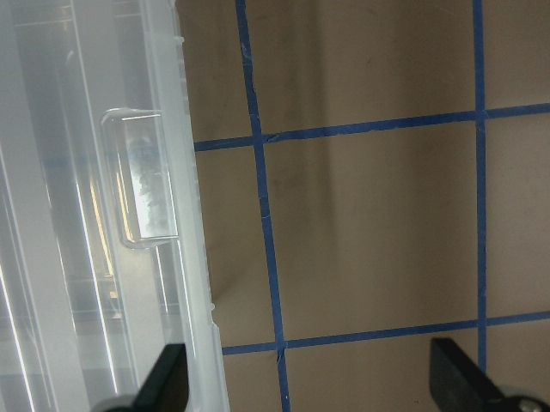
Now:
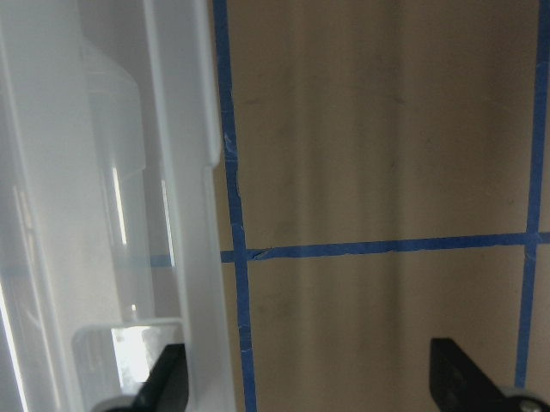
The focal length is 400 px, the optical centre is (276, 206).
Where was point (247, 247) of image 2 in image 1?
[263, 132]
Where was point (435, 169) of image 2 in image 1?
[401, 63]
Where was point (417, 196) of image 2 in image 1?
[389, 86]
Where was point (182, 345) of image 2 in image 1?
on the gripper
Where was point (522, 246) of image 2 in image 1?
[474, 121]
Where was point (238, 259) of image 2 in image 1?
[256, 143]
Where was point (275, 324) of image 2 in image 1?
[287, 194]
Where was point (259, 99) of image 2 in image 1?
[266, 16]
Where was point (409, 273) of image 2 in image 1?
[387, 147]
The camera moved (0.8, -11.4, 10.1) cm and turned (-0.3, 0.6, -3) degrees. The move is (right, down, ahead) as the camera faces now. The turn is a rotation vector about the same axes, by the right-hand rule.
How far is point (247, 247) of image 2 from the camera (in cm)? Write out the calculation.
In image 1: (263, 132)
Lens distortion: small
With the camera's turn undone = (263, 132) rotated by (0.3, -0.6, 3) degrees = (263, 129)
Disparity in y = 129 - 247 = -118 px
Pixels from centre = 129 - 206 = -77 px
Depth = (focal length × move down - pixels from centre × move ahead) / disparity = (400 × (-11.4) - (-77) × 10.1) / (-118) = (-4560 - (-777.7)) / (-118) = -3782.3 / (-118) = 32.1 cm
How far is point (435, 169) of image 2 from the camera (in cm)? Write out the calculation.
In image 1: (401, 63)
Lens distortion: small
With the camera's turn undone = (401, 63) rotated by (0.3, -0.6, 3) degrees = (404, 68)
Disparity in y = 68 - 169 = -101 px
Pixels from centre = 68 - 206 = -138 px
Depth = (focal length × move down - pixels from centre × move ahead) / disparity = (400 × (-11.4) - (-138) × 10.1) / (-101) = (-4560 - (-1393.8)) / (-101) = -3166.2 / (-101) = 31.3 cm
